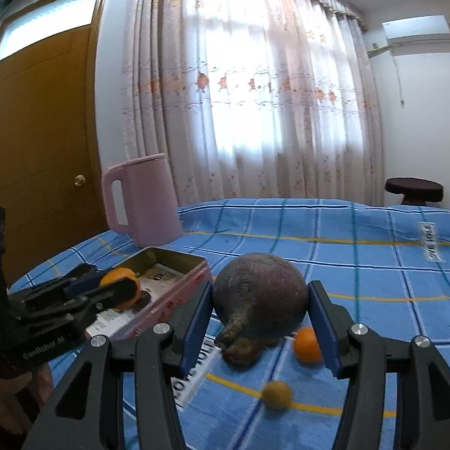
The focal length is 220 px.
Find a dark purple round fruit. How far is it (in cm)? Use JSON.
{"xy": [260, 304], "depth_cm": 9.3}
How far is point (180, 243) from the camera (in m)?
0.489
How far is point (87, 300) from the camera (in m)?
0.114
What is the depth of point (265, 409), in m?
0.138
